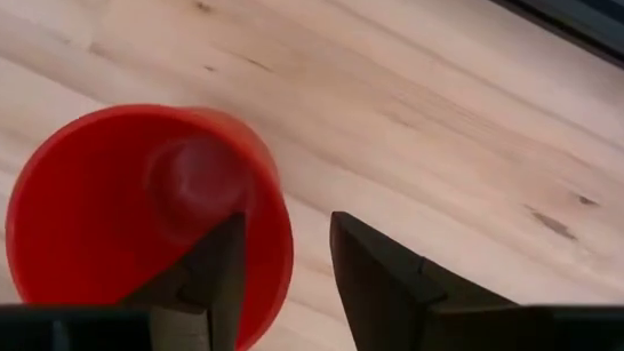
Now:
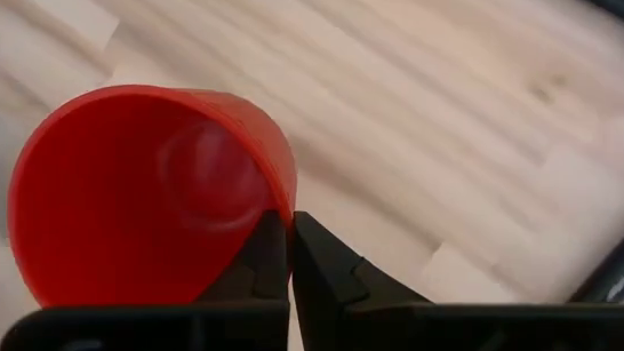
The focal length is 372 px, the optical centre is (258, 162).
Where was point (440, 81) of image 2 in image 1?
[386, 221]
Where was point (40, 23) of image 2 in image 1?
out of view
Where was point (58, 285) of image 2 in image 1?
on the gripper
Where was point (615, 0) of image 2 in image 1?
out of view
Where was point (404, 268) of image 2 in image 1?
out of view
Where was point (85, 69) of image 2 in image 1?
out of view
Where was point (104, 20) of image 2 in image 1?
out of view
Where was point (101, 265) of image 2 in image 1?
moved
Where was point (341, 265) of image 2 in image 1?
on the gripper
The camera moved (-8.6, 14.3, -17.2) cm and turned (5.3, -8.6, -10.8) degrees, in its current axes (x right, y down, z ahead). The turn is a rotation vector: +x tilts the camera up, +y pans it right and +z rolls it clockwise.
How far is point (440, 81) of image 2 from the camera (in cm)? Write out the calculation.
In image 1: (386, 221)
Lens distortion: small
Without the rotation = (386, 221) rotated by (-5.3, 8.6, 10.8) degrees = (438, 293)
Shift in y = 293 - 81 = 212 px
Pixels from centre = 293 - 162 = 131 px
Depth = (focal length * move down - pixels from centre * move ahead) / shift = (372 * 14.3 - 131 * (-17.2)) / 212 = (5319.6 - (-2253.2)) / 212 = 7572.8 / 212 = 35.7 cm
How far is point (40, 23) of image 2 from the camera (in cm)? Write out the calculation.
In image 1: out of view, so can't triangulate
Depth by eye: about 44.1 cm
